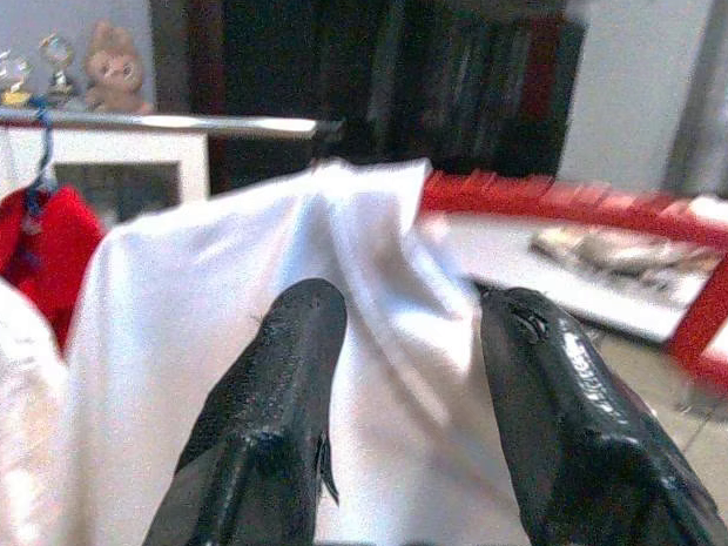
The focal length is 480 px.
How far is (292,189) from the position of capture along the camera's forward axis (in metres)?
0.108

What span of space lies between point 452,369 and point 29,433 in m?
0.416

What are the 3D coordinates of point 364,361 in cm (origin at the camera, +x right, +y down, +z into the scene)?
(0.0, 2.0, 10.6)

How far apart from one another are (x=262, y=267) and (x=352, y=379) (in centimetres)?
3.4

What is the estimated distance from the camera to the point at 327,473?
0.073 meters

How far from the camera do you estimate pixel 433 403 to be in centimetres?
10.0

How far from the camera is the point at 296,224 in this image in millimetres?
109

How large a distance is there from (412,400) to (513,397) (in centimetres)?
3.1

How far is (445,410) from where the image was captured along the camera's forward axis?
0.099 m

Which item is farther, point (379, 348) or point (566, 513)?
point (379, 348)

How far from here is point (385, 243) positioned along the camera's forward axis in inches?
4.08

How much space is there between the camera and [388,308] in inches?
4.13

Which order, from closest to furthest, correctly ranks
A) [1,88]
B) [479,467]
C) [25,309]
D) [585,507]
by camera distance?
[585,507] < [479,467] < [25,309] < [1,88]

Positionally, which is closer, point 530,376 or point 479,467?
point 530,376

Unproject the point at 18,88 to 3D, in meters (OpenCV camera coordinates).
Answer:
(-0.755, -0.403, 1.047)

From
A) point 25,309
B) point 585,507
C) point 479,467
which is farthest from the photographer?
point 25,309

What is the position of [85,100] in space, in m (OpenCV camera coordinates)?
(-0.650, -0.402, 1.114)

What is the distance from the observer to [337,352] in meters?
0.086

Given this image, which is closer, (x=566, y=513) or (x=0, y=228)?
(x=566, y=513)

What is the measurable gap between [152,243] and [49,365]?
32.2 centimetres

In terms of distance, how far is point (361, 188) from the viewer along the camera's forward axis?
4.04 inches

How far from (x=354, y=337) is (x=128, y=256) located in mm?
69
